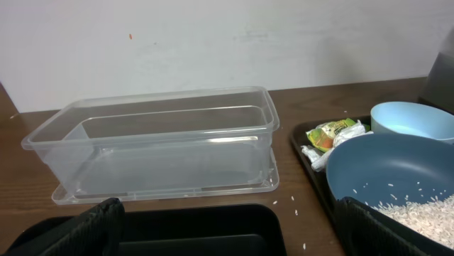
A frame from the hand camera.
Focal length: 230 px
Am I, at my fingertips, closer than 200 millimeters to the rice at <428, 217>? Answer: No
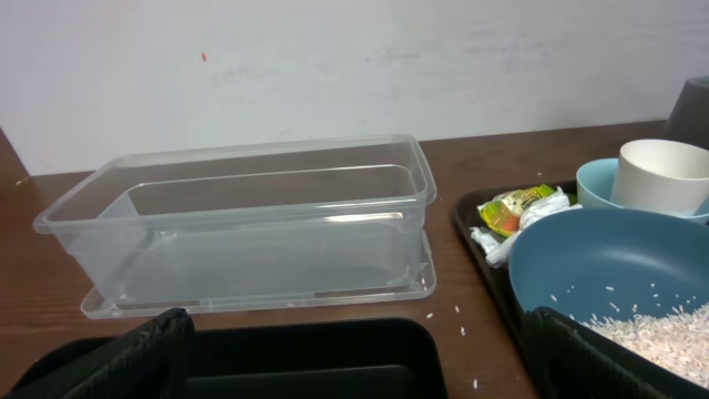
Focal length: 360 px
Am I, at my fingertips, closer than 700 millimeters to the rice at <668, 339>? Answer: Yes
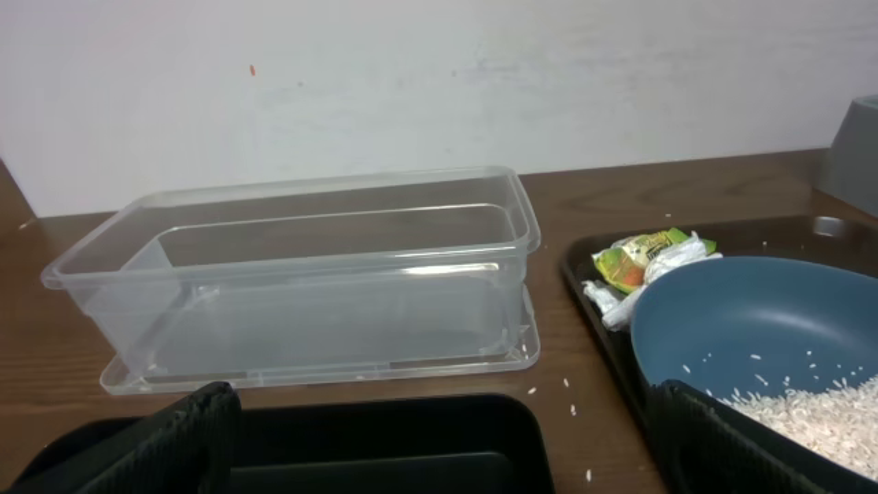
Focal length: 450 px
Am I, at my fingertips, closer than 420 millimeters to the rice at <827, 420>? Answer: Yes
